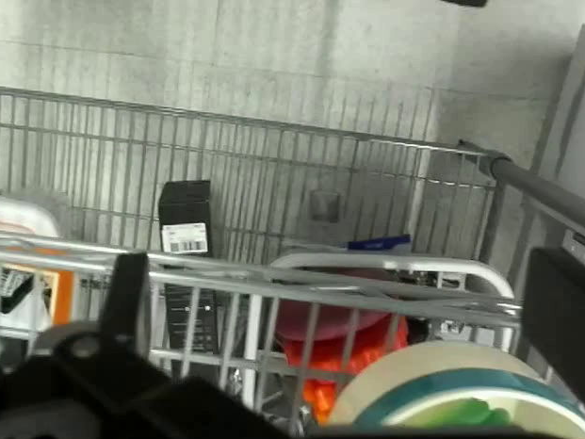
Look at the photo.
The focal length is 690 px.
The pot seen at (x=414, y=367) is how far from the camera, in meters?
0.335

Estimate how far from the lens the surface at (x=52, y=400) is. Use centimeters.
10.7

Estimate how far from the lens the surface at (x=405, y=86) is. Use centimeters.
108.9

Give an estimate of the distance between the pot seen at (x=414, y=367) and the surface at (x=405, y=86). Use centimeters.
81.2

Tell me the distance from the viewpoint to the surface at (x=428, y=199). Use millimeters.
1095

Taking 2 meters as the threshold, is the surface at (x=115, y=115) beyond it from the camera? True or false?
False

